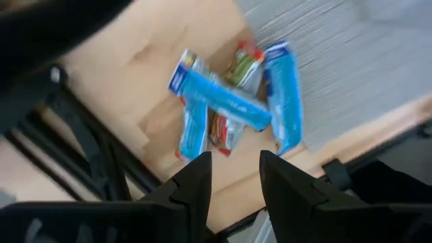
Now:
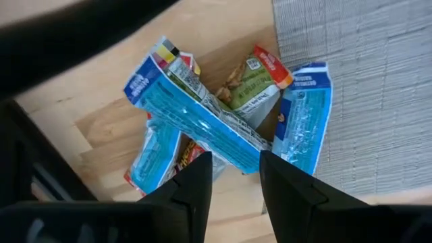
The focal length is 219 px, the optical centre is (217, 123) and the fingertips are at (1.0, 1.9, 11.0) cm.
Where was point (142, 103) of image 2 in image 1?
[181, 91]
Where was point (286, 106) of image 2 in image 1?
[268, 73]
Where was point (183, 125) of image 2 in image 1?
[208, 100]
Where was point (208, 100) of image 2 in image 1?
[218, 83]
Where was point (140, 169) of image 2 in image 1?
[186, 142]
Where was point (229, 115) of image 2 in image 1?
[234, 90]
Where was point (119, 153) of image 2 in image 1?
[169, 138]
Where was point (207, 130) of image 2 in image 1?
[224, 101]
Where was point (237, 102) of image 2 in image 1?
[237, 79]
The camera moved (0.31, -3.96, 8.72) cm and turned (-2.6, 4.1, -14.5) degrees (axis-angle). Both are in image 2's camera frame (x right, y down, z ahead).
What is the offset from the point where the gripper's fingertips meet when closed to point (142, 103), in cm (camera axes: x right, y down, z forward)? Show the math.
In image 1: (181, 91)
Lens distortion: small
Without the rotation = (181, 91) rotated by (2.6, -4.1, 14.5) degrees = (175, 70)
Shift in x = 175 - 142 = 33 px
Pixels from centre = 175 - 217 = -42 px
Depth = (focal length * move right - pixels from centre * move ahead) / shift = (219 * 0.31 - (-42) * 8.72) / 33 = (67.89 - (-366.24)) / 33 = 434.13 / 33 = 13.2 cm
Right of the camera = (x - centre x) * depth / focal length = (142 - 217) * 13.2 / 219 = -4.5 cm
Down from the camera = (y - centre y) * depth / focal length = (103 - 123) * 13.2 / 219 = -1.2 cm
Offset = (right, down, depth) - fingertips = (-4.5, -1.2, 13.2) - (1.0, 1.9, 11.0) = (-5.5, -3.1, 2.2) cm
Would the fingertips close on that exact spot? no
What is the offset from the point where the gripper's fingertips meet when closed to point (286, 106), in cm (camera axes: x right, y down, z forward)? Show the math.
In image 1: (268, 73)
Lens distortion: small
Without the rotation = (268, 73) rotated by (2.6, -4.1, 14.5) degrees = (264, 76)
Shift in y = 76 - 106 = -30 px
Pixels from centre = 76 - 123 = -47 px
Depth = (focal length * move down - pixels from centre * move ahead) / shift = (219 * (-3.96) - (-47) * 8.72) / (-30) = (-867.24 - (-409.84)) / (-30) = -457.4 / (-30) = 15.2 cm
Right of the camera = (x - centre x) * depth / focal length = (286 - 217) * 15.2 / 219 = 4.8 cm
Down from the camera = (y - centre y) * depth / focal length = (106 - 123) * 15.2 / 219 = -1.2 cm
Offset = (right, down, depth) - fingertips = (4.8, -1.2, 15.2) - (1.0, 1.9, 11.0) = (3.8, -3.1, 4.2) cm
Would the fingertips close on that exact spot? no
